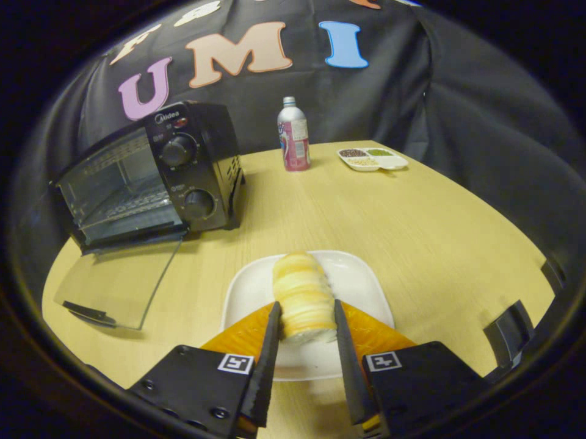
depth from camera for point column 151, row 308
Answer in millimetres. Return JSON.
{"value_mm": 161}

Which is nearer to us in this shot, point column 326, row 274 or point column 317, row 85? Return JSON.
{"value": "point column 326, row 274"}

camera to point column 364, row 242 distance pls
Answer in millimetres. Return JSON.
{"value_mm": 228}

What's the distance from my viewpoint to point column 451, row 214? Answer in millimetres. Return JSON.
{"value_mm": 248}

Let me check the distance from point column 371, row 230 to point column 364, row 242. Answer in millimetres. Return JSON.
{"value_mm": 28}

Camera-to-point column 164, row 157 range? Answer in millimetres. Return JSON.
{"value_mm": 174}

